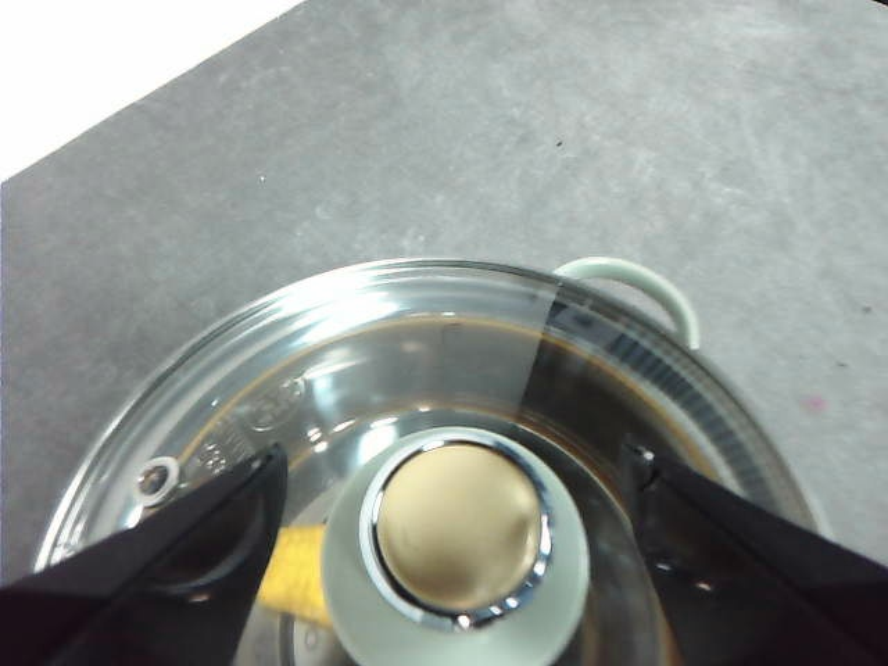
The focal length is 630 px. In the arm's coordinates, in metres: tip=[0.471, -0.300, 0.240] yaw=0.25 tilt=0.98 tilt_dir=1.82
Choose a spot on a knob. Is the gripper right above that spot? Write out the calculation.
Knob: at (458, 519)
Where the gripper would land: (454, 500)
Gap right in the picture: about 0.001 m
Gap up in the picture: about -0.004 m
Picture right, in the arm's axes = (cos(yaw), sin(yaw)) = (cos(0.25), sin(0.25)) = (0.969, 0.247)
Picture up, in the arm's axes = (-sin(yaw), cos(yaw)) = (-0.247, 0.969)
Move = gap right * picture right + gap up * picture up = 0.001 * (0.969, 0.247) + (-0.004) * (-0.247, 0.969) = (0.002, -0.004) m
New position = tip + move = (0.471, -0.300) + (0.002, -0.004) = (0.473, -0.304) m
Length of the move = sqrt(0.002^2 + (-0.004)^2) = 0.004 m
Lined up (within 0.02 m)? 0.004 < 0.02, so yes
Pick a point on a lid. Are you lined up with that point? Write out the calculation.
Lid: at (416, 335)
Where the gripper would land: (454, 500)
Gap right in the picture: about -0.016 m
Gap up in the picture: about 0.096 m
Picture right, in the arm's axes = (cos(yaw), sin(yaw)) = (cos(0.25), sin(0.25)) = (0.969, 0.247)
Picture up, in the arm's axes = (-sin(yaw), cos(yaw)) = (-0.247, 0.969)
Move = gap right * picture right + gap up * picture up = -0.016 * (0.969, 0.247) + 0.096 * (-0.247, 0.969) = (-0.039, 0.089) m
New position = tip + move = (0.471, -0.300) + (-0.039, 0.089) = (0.432, -0.211) m
Length of the move = sqrt((-0.039)^2 + 0.089^2) = 0.097 m
Lined up (within 0.02 m)? 0.097 >= 0.02, so no
